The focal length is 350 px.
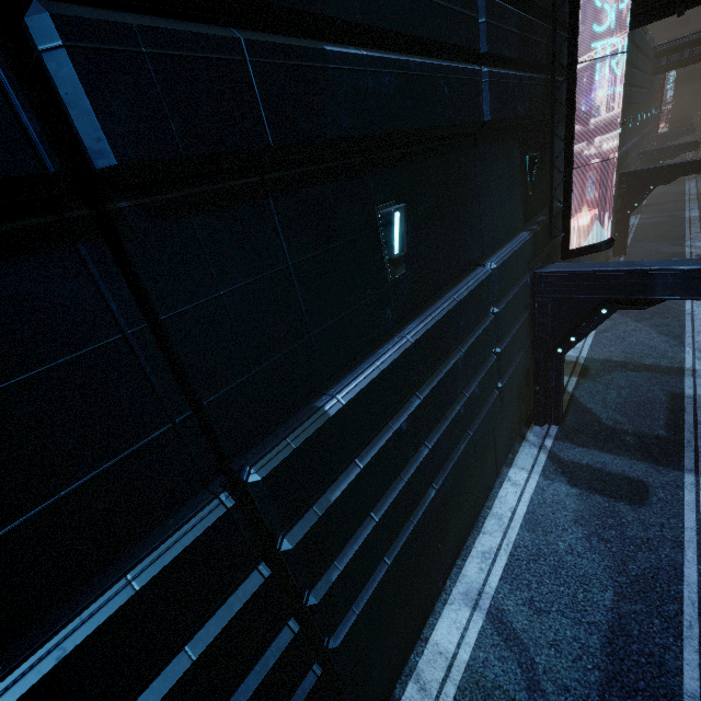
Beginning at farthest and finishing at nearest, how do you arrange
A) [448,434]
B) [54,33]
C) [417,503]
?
1. [448,434]
2. [417,503]
3. [54,33]

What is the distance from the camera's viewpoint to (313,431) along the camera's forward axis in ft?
11.5

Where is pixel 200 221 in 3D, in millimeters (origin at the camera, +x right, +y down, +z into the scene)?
(-1123, -967, 2633)

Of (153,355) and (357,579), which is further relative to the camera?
(357,579)

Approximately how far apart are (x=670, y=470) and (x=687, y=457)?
69 cm

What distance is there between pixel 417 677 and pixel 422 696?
0.25m

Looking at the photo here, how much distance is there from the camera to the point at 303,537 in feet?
11.8

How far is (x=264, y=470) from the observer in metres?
3.13

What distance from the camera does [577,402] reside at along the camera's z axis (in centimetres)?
1141

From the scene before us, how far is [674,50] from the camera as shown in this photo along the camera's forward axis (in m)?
27.8

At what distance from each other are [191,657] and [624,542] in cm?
857

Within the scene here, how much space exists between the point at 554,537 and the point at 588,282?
19.3 ft

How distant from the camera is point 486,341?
22.9 ft

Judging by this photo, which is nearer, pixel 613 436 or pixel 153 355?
pixel 153 355

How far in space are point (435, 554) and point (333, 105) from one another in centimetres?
738

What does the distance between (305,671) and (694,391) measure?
13163 millimetres

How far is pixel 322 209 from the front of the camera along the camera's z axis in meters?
3.54

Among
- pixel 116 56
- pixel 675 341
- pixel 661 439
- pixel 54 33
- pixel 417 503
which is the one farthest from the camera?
pixel 675 341

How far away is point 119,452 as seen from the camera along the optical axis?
2.40m

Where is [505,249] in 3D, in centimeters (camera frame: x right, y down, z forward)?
(335, -219, 758)

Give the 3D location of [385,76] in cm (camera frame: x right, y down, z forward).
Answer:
(36, -290, 371)

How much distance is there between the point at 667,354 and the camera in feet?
41.2

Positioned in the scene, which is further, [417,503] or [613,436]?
[613,436]
